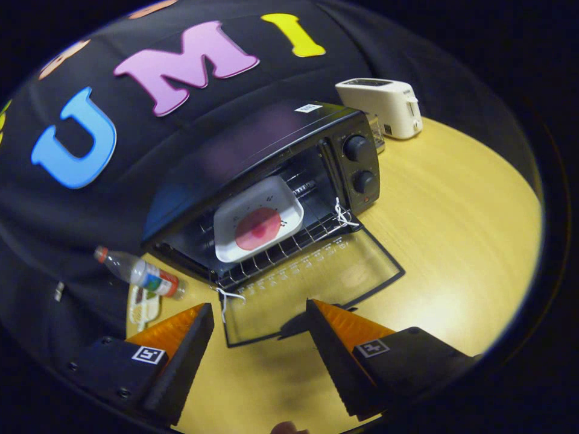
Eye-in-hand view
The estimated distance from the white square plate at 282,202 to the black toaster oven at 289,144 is 127 millimetres.
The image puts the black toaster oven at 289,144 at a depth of 180 millimetres.
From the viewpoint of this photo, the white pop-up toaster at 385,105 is 319 millimetres away.
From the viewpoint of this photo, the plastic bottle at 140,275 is 263 millimetres away.
